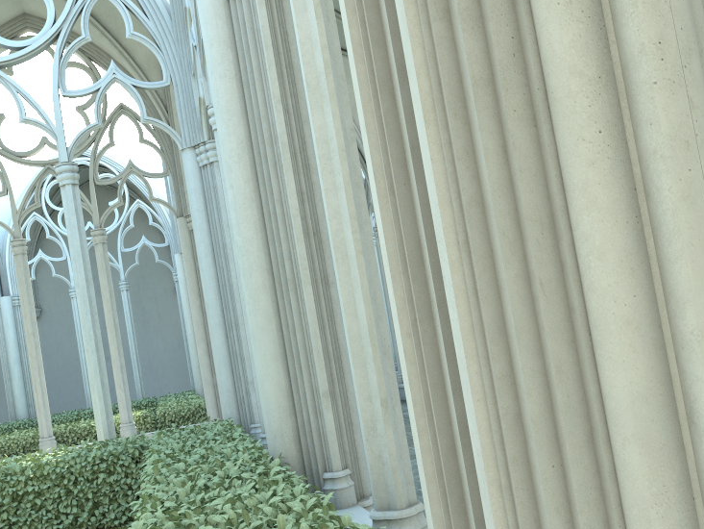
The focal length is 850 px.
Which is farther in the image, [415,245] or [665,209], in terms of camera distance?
[415,245]

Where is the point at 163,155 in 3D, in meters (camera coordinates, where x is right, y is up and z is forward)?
(-3.23, 1.86, 14.61)

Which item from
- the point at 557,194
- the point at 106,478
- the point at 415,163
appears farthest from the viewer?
the point at 106,478

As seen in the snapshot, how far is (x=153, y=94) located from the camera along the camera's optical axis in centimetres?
1421

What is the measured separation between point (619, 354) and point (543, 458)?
23 cm

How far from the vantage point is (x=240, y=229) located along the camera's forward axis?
534 centimetres

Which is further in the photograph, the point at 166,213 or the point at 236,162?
the point at 166,213

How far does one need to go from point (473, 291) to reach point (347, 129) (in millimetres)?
2384

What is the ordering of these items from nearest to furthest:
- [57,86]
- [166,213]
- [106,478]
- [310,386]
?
[310,386] < [106,478] < [57,86] < [166,213]

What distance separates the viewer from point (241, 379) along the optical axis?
9604mm

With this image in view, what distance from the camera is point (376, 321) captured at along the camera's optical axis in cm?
376

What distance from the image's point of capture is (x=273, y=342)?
207 inches

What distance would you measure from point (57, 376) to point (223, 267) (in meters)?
17.9

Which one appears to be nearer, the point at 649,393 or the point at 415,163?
the point at 649,393

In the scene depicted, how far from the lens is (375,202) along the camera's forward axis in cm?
205

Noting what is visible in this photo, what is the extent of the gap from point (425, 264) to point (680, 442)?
731mm

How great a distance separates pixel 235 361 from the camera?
380 inches

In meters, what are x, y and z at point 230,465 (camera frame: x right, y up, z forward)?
(-0.73, -1.19, 5.03)

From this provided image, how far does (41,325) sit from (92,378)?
17574 millimetres

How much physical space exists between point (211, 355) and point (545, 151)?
13050mm

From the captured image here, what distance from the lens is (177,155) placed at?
14.4m

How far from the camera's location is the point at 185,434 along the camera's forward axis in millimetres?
8250

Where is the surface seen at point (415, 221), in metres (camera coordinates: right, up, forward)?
(0.15, 0.10, 2.00)
